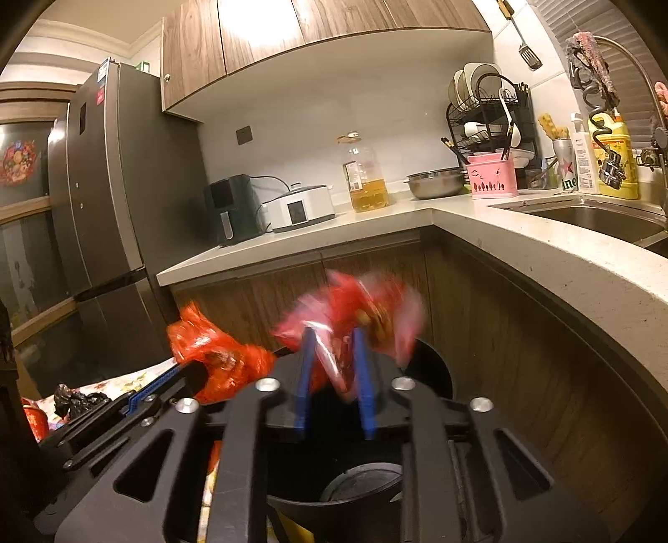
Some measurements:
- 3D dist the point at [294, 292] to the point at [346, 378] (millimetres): 696
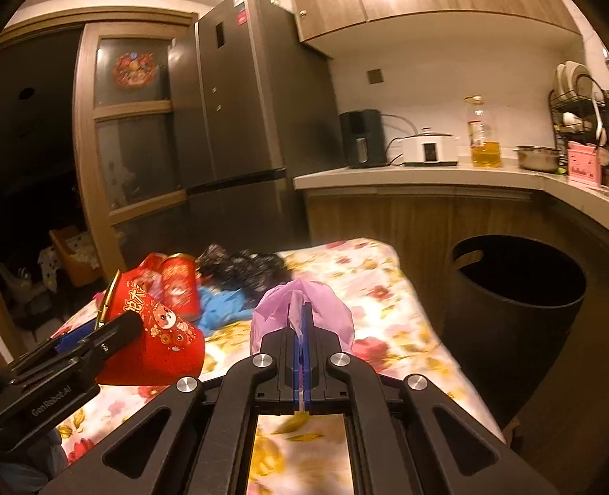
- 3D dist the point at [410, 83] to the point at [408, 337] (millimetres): 1369
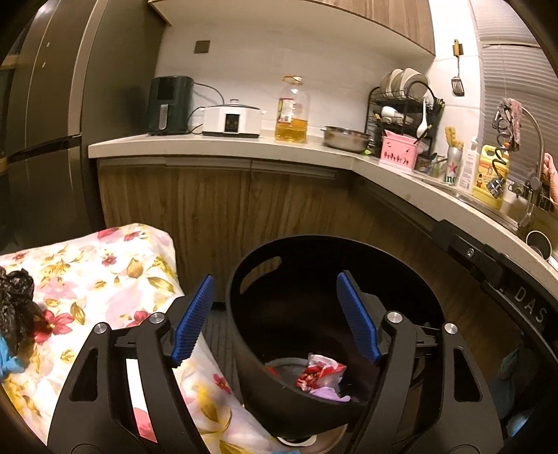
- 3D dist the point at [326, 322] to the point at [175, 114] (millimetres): 998
